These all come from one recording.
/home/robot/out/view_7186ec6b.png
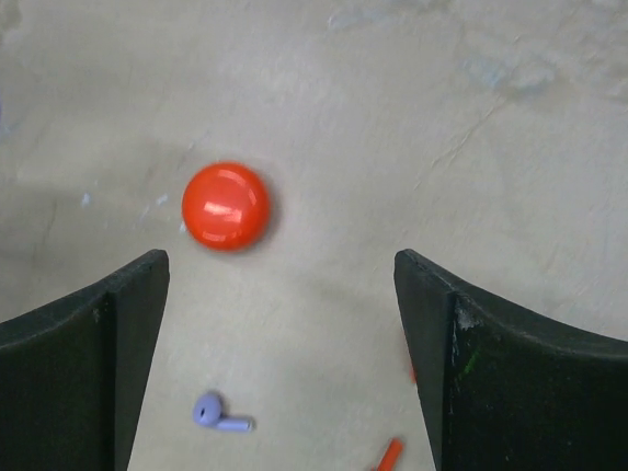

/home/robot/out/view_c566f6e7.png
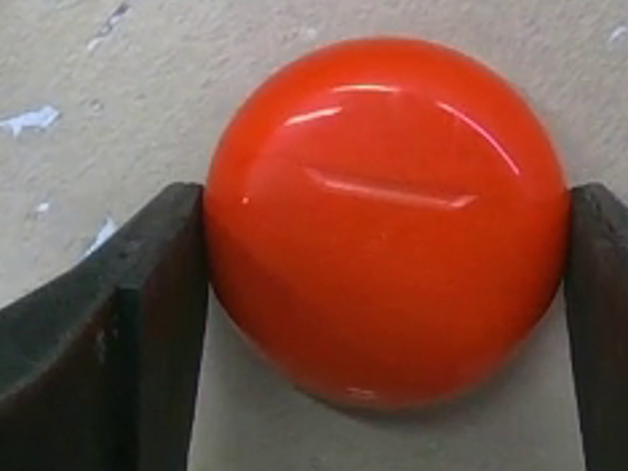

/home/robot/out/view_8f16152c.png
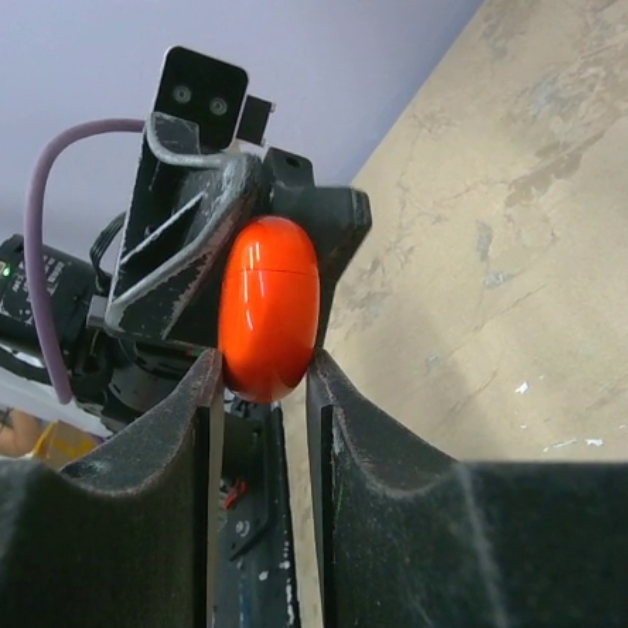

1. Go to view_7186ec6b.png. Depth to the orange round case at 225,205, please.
22.7 centimeters
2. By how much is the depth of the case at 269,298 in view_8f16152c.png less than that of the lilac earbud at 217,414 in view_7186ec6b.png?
10.2 centimeters
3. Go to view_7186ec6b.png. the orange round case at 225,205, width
4.8 centimeters
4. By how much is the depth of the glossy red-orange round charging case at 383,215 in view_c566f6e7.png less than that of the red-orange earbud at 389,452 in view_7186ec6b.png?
7.7 centimeters
